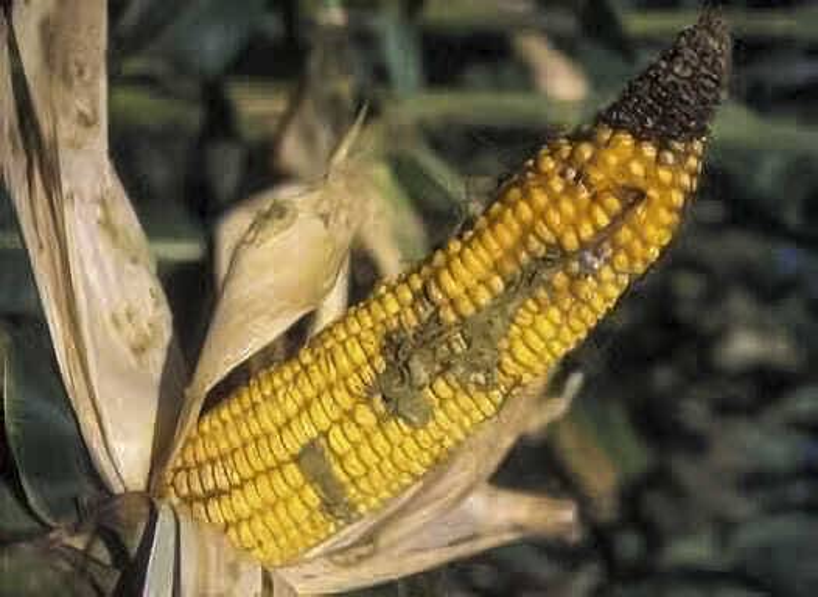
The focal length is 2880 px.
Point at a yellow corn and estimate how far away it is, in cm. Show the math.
Pixel: (457, 325)
Edges: (220, 526), (728, 50)
Size in the image = sqrt((728 - 220)^2 + (526 - 50)^2) = 696 px
True size ≈ 19.1 cm
Depth = focal length * true size / size in the image = 2880 * 19.1 / 696 = 79.0 cm
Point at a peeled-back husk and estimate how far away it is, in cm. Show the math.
Pixel: (279, 268)
Edges: (176, 445), (356, 128)
Size in the image = sqrt((356 - 176)^2 + (445 - 128)^2) = 365 px
True size ≈ 10.4 cm
Depth = focal length * true size / size in the image = 2880 * 10.4 / 365 = 82.1 cm
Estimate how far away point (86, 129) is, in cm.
81.6
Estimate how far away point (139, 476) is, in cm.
81.4
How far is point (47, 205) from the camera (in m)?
0.823
